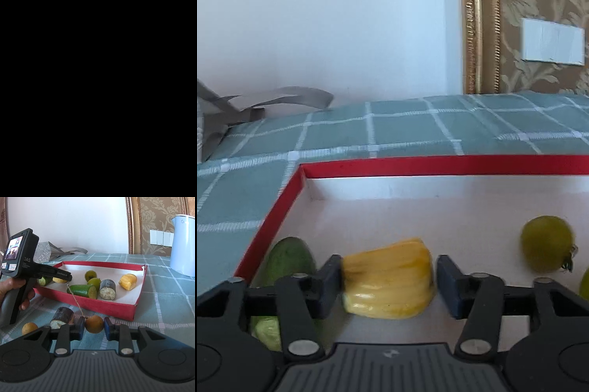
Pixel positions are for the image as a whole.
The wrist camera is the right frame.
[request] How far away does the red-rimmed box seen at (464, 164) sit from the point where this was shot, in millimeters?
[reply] 224
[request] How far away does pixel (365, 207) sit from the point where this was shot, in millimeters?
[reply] 230
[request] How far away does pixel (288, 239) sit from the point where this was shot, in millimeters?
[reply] 168
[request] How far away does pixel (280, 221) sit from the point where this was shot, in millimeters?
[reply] 190
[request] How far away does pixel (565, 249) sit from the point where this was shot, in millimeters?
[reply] 144
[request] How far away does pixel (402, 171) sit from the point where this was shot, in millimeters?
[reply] 230
